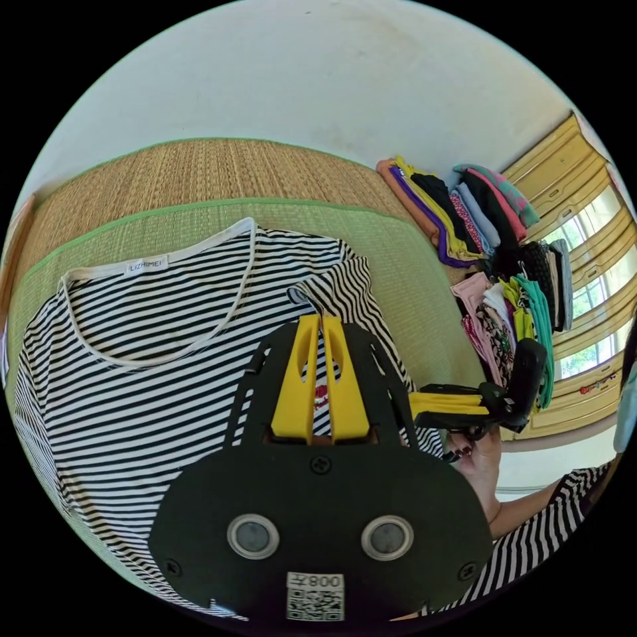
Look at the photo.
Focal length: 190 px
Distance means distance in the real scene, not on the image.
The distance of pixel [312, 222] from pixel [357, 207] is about 15.3 centimetres.
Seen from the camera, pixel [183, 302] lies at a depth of 16.8 centimetres.
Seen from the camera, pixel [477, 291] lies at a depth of 44.9 centimetres.
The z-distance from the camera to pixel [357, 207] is 36.3 centimetres.
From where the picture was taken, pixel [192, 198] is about 20.7 centimetres away.
